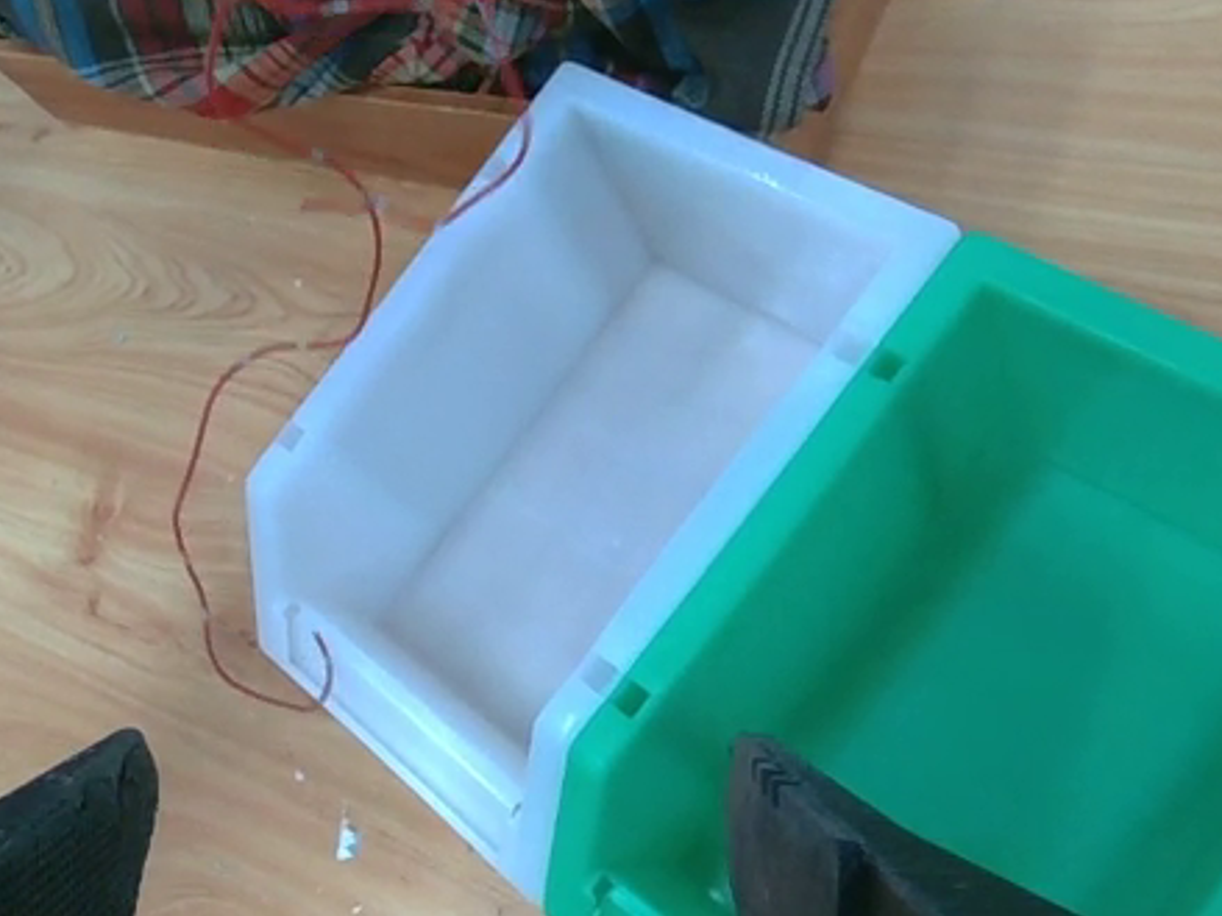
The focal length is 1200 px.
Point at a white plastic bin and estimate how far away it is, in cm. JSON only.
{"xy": [513, 474], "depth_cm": 37.5}
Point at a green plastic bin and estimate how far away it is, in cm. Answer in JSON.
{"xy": [1112, 599], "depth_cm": 29.2}
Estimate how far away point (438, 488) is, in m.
0.364
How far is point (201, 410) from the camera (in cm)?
44.5
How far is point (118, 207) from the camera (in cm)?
49.8
